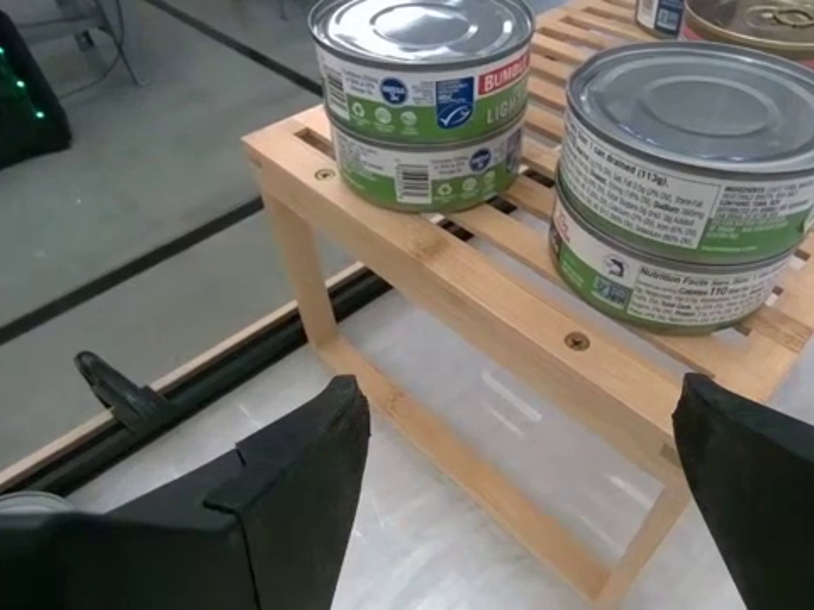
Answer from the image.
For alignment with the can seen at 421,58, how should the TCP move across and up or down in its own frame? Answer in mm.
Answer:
Left 27 millimeters, up 72 millimeters
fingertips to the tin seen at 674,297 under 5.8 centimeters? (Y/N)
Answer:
N
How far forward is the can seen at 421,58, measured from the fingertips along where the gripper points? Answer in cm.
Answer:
10.7 centimeters
